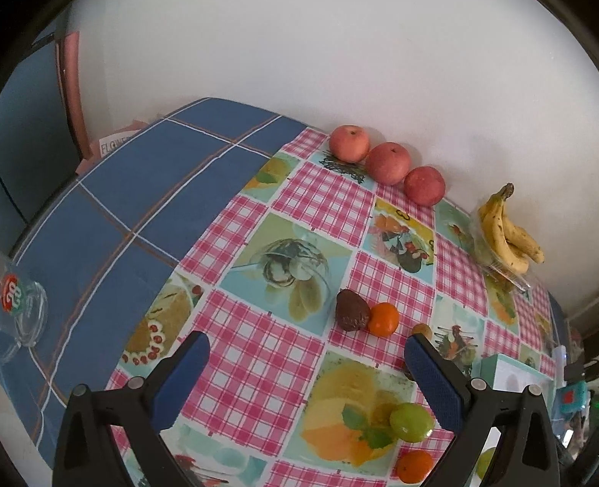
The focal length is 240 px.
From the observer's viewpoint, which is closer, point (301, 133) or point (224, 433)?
point (224, 433)

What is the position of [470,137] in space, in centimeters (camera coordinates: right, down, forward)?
(31.9, -21.0, 32.3)

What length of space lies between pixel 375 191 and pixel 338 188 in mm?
70

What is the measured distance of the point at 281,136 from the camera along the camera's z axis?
39.7 centimetres

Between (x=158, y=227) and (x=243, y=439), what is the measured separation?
0.239 meters

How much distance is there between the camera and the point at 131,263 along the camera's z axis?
20.7 centimetres

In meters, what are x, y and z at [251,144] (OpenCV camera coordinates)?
(-0.080, -0.168, 0.365)

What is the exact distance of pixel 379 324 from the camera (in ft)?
0.685

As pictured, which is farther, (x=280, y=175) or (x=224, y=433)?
(x=280, y=175)

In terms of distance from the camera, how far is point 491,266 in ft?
0.976

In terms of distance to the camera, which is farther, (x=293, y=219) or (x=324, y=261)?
(x=293, y=219)

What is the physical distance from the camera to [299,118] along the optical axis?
1.474 feet

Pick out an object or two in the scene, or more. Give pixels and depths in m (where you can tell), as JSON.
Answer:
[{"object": "green fruit", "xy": [411, 421], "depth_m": 0.148}, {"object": "small tan fruit", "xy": [422, 330]}, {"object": "dark brown fruit", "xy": [351, 310], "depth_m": 0.208}, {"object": "teal box", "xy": [570, 400]}, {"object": "glass mug", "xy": [18, 308]}]

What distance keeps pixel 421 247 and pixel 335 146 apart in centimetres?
21.6

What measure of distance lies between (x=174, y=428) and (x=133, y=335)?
0.095 meters

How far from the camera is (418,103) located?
1.095ft

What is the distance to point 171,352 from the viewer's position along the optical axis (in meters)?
0.171

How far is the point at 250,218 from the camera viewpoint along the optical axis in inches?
10.81
